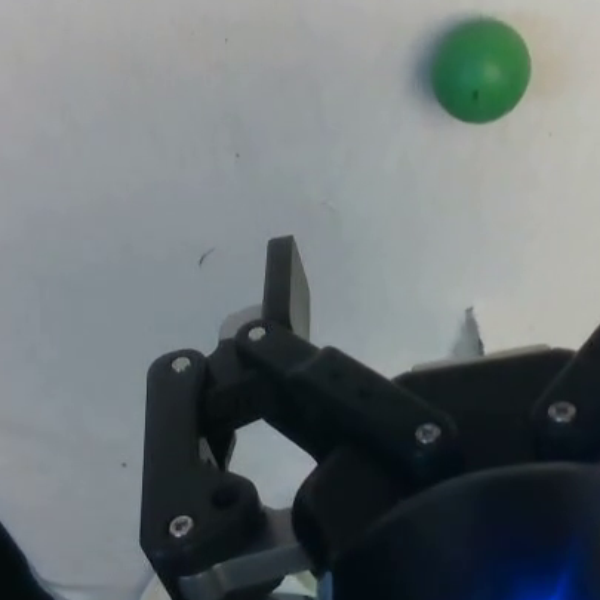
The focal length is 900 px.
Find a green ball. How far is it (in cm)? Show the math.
Pixel: (480, 70)
Endpoints: (441, 106), (516, 31)
Size in pixels = √((516 − 441)² + (106 − 31)²) = 106 px
True size ≈ 4.3 cm
Depth = focal length × true size ÷ size in pixels = 900 × 4.3 ÷ 106 = 36.5 cm
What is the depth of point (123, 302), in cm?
53.4
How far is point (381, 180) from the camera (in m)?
0.465
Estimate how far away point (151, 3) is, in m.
0.403
